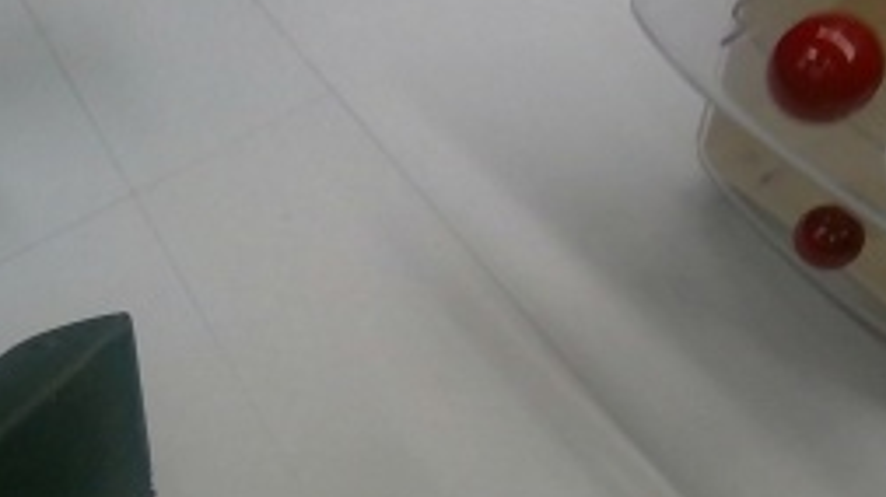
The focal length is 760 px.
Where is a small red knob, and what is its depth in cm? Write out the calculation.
Position in the image: (824, 75)
Edge pixels: (826, 15), (826, 120)
Span in pixels = 120 - 15 = 105 px
True span ≈ 1.6 cm
Distance = focal length · true span / span in pixels = 760 · 1.6 / 105 = 11.6 cm
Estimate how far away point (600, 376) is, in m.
0.24
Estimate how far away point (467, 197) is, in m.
0.29
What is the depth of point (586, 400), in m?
0.24
